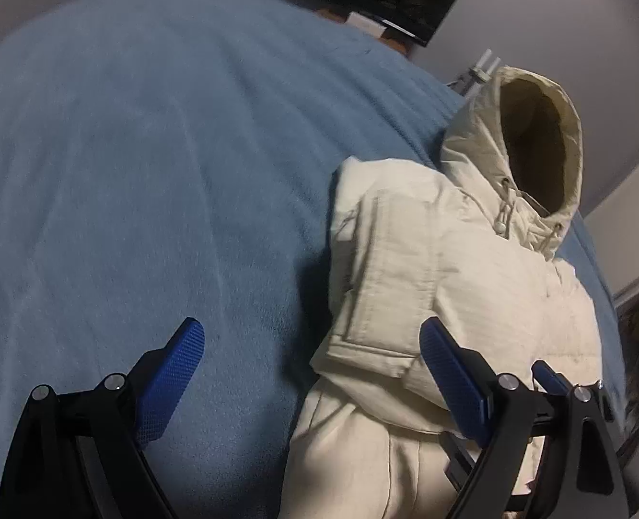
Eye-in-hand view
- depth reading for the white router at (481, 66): 1.207 m
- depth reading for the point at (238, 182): 0.263 m
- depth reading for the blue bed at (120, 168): 0.216 m
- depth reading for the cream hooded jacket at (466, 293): 0.167 m
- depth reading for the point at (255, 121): 0.310 m
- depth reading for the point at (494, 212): 0.364 m
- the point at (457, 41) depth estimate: 1.140 m
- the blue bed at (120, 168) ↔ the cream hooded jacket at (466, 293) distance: 0.296 m
